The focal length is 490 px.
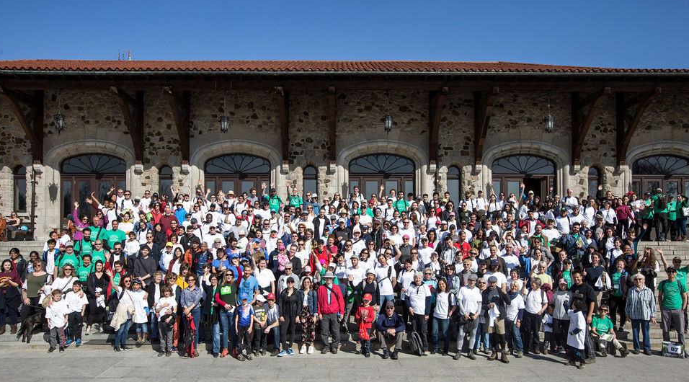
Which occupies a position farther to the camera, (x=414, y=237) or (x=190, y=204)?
(x=190, y=204)

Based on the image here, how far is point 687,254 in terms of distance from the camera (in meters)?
11.5

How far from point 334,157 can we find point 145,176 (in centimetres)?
537

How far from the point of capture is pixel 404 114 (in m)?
14.2

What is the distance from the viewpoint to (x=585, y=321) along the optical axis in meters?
7.42

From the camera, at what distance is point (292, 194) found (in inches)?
500

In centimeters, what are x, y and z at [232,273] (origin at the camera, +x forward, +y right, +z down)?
(773, -176, 129)

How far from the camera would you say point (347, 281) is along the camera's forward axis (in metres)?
8.41

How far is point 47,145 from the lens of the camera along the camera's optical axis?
1388 cm

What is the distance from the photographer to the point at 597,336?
301 inches

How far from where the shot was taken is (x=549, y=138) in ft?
46.0

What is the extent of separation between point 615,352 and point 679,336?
3.66 feet

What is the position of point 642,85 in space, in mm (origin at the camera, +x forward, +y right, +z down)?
(12415, 7582, -2686)

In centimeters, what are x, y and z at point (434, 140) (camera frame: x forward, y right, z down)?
(1377, 254, -143)

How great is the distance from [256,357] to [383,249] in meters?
2.90

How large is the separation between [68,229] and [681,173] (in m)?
16.1

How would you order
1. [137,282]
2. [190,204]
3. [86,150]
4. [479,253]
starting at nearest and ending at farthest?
1. [137,282]
2. [479,253]
3. [190,204]
4. [86,150]

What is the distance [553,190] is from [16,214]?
595 inches

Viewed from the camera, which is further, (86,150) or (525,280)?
(86,150)

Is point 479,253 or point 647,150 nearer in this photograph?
point 479,253

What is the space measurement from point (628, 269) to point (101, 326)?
9289 mm

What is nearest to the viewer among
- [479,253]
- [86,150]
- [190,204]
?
[479,253]

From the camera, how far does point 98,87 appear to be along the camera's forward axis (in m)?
12.5
